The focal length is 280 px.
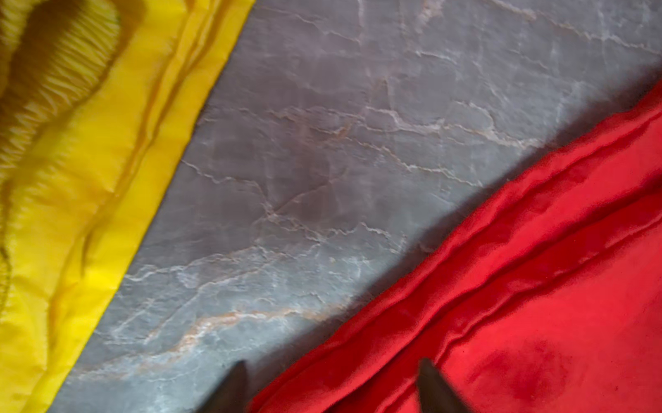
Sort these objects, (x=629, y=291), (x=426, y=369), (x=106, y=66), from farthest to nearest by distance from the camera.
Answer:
(x=629, y=291)
(x=106, y=66)
(x=426, y=369)

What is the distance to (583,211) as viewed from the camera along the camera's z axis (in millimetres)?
165

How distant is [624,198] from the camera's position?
0.171 meters

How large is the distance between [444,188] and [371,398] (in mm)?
108

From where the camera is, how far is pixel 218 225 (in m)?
0.135

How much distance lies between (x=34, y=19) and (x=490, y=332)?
22.8 cm

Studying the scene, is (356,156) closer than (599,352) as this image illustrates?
Yes

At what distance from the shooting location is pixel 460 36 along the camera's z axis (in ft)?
0.525

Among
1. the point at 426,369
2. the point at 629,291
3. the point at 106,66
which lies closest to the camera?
the point at 426,369

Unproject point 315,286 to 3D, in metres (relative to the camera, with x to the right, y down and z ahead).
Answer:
(-0.008, 0.039, 0.143)

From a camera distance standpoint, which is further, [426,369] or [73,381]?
[73,381]

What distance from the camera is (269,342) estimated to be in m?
0.138

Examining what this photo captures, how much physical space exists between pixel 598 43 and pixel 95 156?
28.4 centimetres

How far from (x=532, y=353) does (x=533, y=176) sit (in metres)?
0.095

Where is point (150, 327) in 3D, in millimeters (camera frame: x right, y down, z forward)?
(-84, 53, 129)

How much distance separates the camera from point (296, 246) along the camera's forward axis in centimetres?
14.2

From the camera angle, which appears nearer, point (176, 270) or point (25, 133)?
point (25, 133)

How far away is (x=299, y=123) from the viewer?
0.143m

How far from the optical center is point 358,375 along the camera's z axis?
128 millimetres

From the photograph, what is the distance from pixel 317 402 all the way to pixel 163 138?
13.2cm

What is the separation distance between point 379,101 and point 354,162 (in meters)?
0.034

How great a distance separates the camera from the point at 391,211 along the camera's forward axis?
152 mm

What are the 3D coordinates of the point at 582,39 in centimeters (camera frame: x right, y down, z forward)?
(15.7, -9.7, 17.6)
